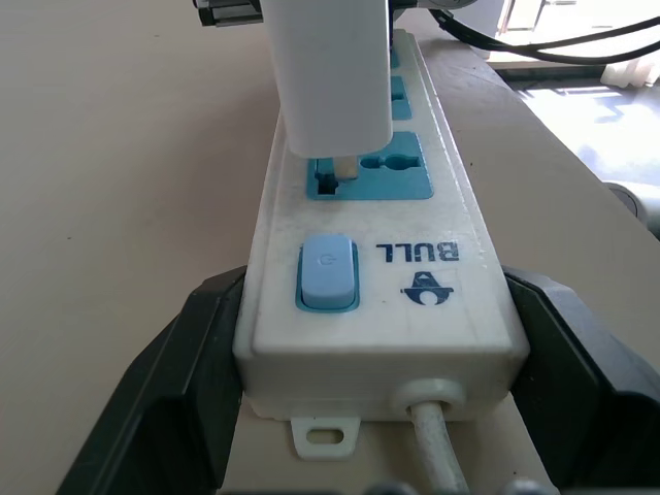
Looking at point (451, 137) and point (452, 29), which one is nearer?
point (451, 137)

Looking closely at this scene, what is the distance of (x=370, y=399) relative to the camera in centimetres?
8.8

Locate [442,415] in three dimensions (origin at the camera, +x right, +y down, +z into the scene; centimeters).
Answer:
(2.4, 3.5, 8.4)

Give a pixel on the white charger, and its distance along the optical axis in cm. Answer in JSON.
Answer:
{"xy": [330, 72], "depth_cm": 7.5}

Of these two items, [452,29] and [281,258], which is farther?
[452,29]

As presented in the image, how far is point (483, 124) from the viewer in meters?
0.208

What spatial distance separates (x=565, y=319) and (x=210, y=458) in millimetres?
64

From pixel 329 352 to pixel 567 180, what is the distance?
5.89 inches

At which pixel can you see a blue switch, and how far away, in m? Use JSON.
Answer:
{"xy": [327, 270], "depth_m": 0.085}

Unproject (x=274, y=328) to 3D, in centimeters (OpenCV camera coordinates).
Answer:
(-1.1, 1.5, 7.9)

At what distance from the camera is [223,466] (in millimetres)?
73

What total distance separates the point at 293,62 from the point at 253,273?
0.044 metres

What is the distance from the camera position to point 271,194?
111 millimetres

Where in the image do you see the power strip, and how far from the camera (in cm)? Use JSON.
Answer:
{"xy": [411, 278], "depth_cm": 8.8}

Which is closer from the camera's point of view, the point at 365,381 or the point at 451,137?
the point at 365,381

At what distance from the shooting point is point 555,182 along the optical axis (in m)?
0.173

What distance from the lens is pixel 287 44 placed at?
70mm

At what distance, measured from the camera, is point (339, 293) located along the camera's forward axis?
0.082 m

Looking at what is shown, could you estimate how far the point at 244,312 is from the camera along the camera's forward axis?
0.083 meters

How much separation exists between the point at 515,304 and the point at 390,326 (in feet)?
0.087
